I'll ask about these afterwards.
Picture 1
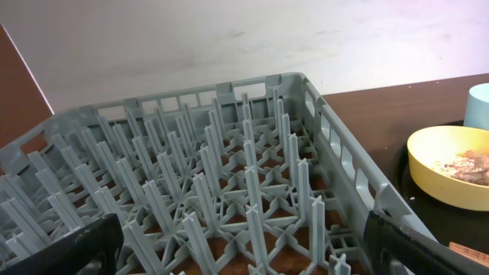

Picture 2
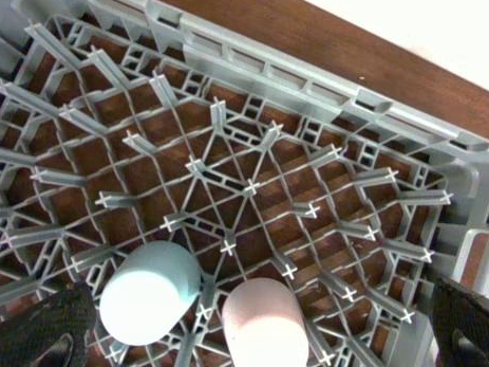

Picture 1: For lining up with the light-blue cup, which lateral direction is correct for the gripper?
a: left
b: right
b: right
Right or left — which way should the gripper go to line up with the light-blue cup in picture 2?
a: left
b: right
a: left
